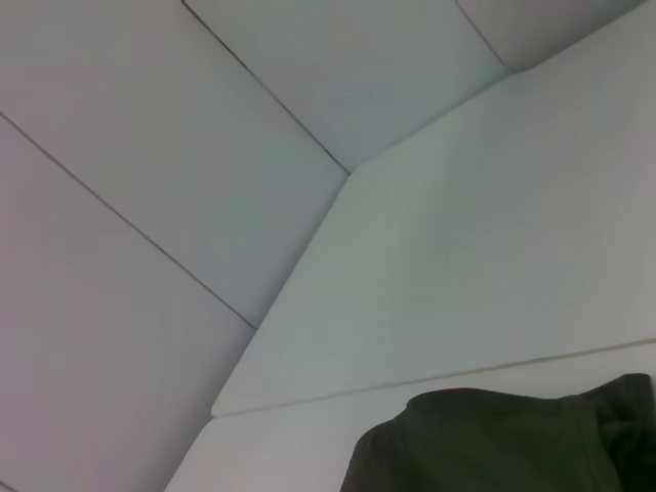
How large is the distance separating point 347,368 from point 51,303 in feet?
1.478

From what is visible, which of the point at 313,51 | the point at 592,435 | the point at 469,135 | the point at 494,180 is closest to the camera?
the point at 592,435

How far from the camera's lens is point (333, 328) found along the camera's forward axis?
0.816 meters

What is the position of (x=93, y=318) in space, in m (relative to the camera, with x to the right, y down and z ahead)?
(-0.350, 0.102, 0.912)

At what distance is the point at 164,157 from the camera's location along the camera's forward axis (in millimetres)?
1020

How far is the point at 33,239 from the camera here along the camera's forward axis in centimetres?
88.1

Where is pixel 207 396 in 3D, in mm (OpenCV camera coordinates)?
(-201, 236, 993)

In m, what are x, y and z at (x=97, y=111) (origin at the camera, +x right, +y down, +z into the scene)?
(-0.364, -0.212, 0.967)

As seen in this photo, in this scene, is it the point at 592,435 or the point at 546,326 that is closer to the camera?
the point at 592,435

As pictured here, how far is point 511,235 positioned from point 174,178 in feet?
1.941

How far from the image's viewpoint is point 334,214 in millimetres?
1151

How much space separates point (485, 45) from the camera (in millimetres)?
953

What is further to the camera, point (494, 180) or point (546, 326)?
point (494, 180)

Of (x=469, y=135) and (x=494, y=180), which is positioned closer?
(x=494, y=180)

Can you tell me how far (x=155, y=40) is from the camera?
1.040 m

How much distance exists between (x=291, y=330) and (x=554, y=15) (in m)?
0.588

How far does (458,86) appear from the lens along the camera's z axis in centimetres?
102.3

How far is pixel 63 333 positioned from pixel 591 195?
28.05 inches

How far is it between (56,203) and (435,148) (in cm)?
58.0

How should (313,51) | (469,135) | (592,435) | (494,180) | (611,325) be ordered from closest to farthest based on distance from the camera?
1. (592,435)
2. (611,325)
3. (494,180)
4. (469,135)
5. (313,51)

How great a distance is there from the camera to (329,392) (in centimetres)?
70.6

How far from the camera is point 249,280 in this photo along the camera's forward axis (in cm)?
107.6

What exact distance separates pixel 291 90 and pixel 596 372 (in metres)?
0.837
